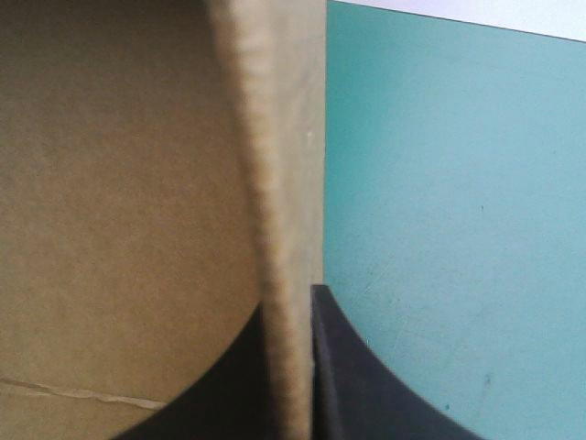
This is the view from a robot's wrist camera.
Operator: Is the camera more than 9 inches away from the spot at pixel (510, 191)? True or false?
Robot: true
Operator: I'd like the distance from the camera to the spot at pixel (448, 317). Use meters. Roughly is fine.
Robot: It's about 0.38 meters away.
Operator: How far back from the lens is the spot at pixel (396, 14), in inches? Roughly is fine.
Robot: It's about 21 inches away.
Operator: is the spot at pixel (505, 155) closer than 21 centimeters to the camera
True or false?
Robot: false
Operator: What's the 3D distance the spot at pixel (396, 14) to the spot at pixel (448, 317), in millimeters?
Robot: Roughly 355 millimeters.
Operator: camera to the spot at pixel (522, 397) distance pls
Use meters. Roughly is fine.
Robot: The camera is 0.35 meters from the spot at pixel (522, 397).
